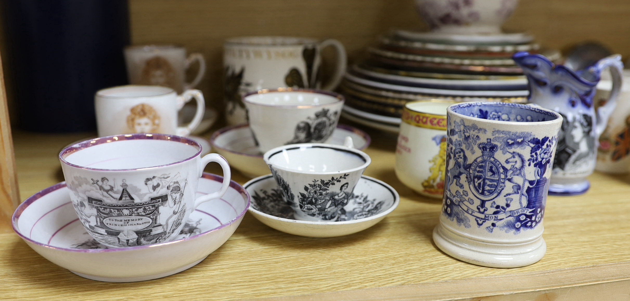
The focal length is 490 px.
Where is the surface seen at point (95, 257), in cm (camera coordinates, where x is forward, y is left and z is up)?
(40, 18, -9)

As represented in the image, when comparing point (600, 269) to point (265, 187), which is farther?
point (265, 187)

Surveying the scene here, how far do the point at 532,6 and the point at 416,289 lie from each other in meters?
0.84

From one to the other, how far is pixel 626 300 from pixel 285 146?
0.39m

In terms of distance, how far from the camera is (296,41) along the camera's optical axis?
0.92 metres

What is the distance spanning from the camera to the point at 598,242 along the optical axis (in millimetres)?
537

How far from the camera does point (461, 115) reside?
0.46 metres

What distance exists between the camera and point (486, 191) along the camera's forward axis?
1.51 feet

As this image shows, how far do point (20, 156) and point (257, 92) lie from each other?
1.25 ft

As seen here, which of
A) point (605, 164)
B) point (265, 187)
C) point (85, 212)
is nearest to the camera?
point (85, 212)

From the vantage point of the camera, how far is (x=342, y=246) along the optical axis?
51cm

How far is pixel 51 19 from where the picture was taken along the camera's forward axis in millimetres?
773

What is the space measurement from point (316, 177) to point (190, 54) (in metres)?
0.57

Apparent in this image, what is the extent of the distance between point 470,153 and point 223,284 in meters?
0.26

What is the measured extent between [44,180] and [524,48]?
2.44 ft

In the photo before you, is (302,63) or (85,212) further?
(302,63)

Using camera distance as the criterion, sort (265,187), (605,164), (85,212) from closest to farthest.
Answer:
(85,212) < (265,187) < (605,164)

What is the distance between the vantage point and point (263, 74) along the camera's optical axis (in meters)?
0.82

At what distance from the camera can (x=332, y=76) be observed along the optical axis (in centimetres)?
97

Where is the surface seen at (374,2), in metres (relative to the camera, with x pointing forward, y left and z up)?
(1.01, -0.12, 0.31)

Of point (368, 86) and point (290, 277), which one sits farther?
point (368, 86)

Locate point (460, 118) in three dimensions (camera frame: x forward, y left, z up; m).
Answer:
(0.46, -0.14, 0.03)

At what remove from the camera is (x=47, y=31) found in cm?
78
